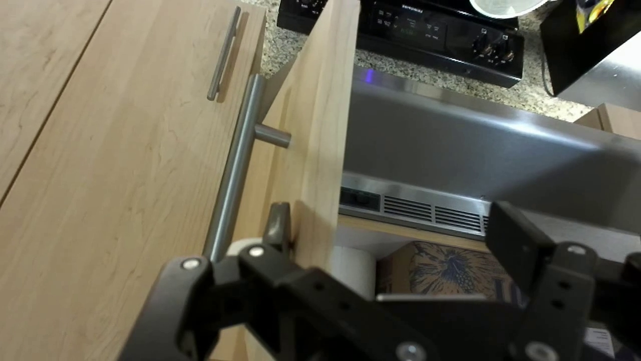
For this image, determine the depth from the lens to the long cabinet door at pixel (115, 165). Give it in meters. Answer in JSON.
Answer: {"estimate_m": 0.506}
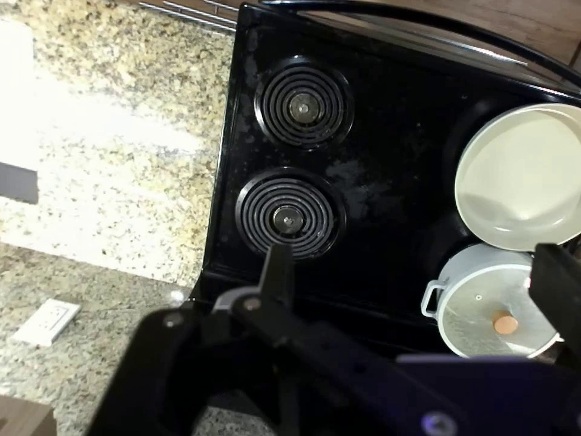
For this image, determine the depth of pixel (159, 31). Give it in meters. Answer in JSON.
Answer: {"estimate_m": 0.822}
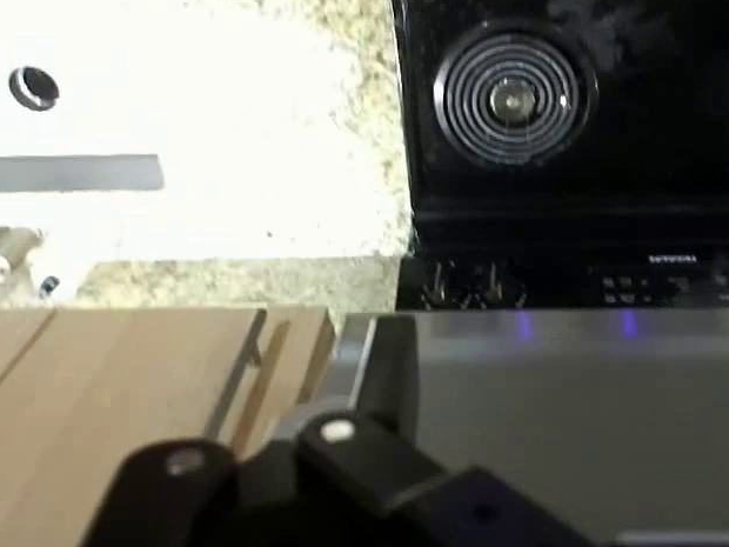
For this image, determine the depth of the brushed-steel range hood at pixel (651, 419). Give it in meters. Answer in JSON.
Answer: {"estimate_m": 0.475}
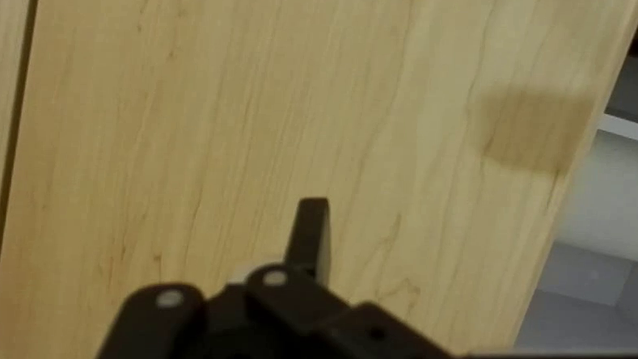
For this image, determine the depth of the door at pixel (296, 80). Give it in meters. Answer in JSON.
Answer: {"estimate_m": 0.297}
